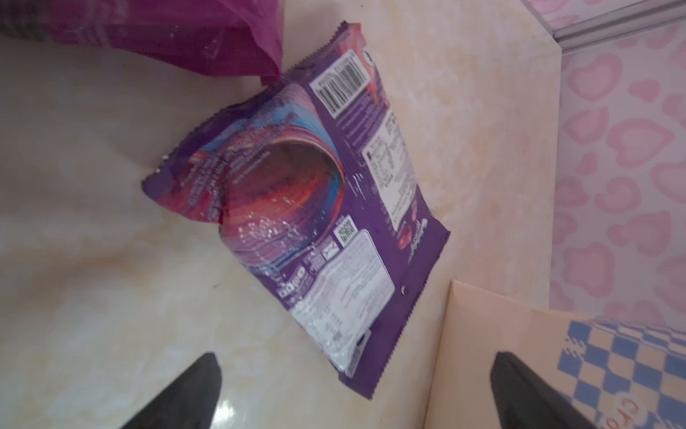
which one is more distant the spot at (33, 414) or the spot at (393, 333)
spot at (393, 333)
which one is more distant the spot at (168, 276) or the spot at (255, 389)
spot at (255, 389)
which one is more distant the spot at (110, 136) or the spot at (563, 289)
spot at (563, 289)
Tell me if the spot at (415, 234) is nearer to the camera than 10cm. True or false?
False
